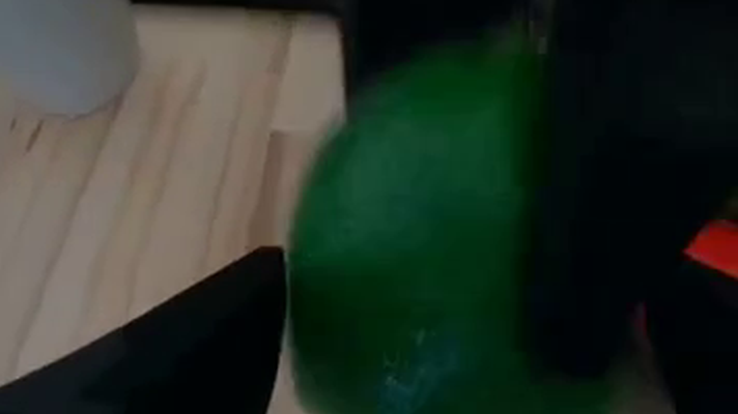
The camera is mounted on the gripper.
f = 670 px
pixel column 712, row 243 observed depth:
286 millimetres
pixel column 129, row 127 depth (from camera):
482 millimetres
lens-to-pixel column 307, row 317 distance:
106 millimetres
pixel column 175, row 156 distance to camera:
469 millimetres
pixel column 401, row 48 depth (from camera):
145 millimetres
